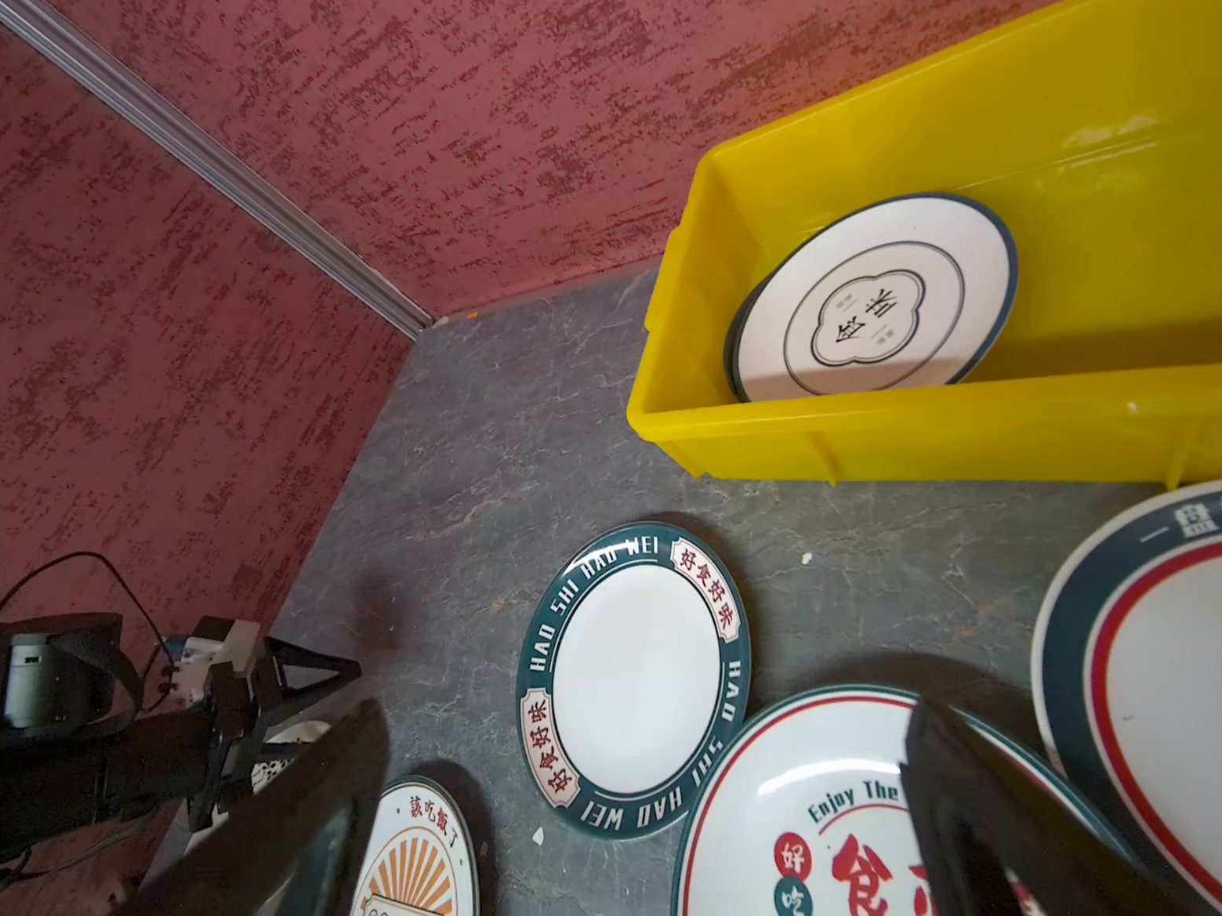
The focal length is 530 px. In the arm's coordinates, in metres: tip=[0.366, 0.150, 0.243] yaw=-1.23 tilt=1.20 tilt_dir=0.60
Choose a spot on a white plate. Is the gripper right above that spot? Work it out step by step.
White plate: at (884, 306)
Where the gripper would land: (905, 826)
Offset right in the picture ≈ 0.069 m (measured parallel to the ground, though from here the point appears left of the landing spot)
Offset up in the picture ≈ 0.261 m
Picture right, in the arm's axes = (cos(yaw), sin(yaw)) = (cos(-1.23), sin(-1.23)) = (0.334, -0.942)
Picture up, in the arm's axes = (-sin(yaw), cos(yaw)) = (0.942, 0.334)
Move = offset right · picture right + offset up · picture up = 0.069 · (0.334, -0.942) + 0.261 · (0.942, 0.334) = (0.269, 0.022) m
Goal = tip + move = (0.366, 0.150) + (0.269, 0.022) = (0.635, 0.172) m
Length of the move = √(0.269² + 0.022²) = 0.270 m
Lined up (within 0.02 m)? 0.270 ≥ 0.02, so no
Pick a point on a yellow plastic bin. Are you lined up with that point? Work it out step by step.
Yellow plastic bin: at (1166, 124)
Where the gripper would land: (905, 826)
Offset right in the picture ≈ 0.245 m
Offset up in the picture ≈ 0.316 m
Picture right, in the arm's axes = (cos(yaw), sin(yaw)) = (cos(-1.23), sin(-1.23)) = (0.334, -0.942)
Picture up, in the arm's axes = (-sin(yaw), cos(yaw)) = (0.942, 0.334)
Move = offset right · picture right + offset up · picture up = 0.245 · (0.334, -0.942) + 0.316 · (0.942, 0.334) = (0.380, -0.125) m
Goal = tip + move = (0.366, 0.150) + (0.380, -0.125) = (0.746, 0.025) m
Length of the move = √(0.380² + (-0.125)²) = 0.400 m
Lined up (within 0.02 m)? 0.400 ≥ 0.02, so no
